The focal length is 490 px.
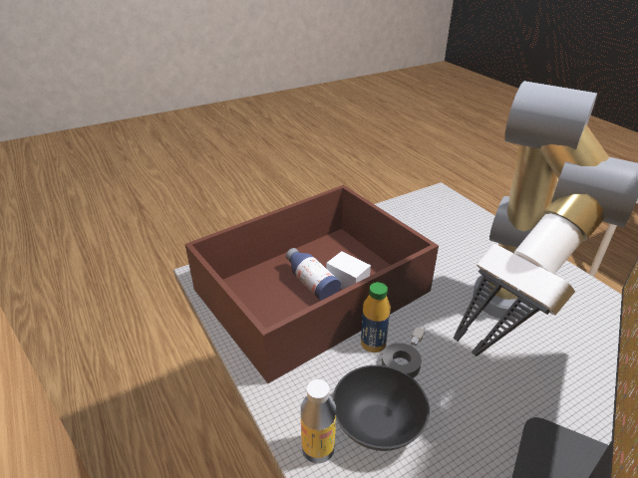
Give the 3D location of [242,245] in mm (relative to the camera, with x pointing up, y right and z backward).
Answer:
(-14, -163, -1036)

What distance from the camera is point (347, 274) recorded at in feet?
3.24

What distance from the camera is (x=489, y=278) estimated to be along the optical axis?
27.94 inches

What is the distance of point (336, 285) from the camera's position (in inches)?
38.59

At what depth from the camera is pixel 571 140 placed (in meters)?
0.65

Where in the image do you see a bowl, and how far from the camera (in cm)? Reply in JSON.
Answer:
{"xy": [381, 407], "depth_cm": 78.8}

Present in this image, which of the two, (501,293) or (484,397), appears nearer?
(484,397)

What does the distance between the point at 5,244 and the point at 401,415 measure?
2.28 metres

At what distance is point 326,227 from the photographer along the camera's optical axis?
3.837 ft

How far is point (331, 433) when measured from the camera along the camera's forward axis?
26.99 inches

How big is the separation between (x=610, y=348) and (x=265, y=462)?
3.293 ft

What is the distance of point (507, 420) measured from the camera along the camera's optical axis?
773 mm

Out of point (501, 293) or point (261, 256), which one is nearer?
point (501, 293)

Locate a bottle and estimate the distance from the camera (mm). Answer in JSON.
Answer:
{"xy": [375, 319], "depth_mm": 837}

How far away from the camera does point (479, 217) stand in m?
1.25

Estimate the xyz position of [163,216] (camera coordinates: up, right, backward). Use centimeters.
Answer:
(11.7, -81.0, -253.6)

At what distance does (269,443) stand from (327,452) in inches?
3.73

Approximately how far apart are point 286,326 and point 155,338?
1.23 m
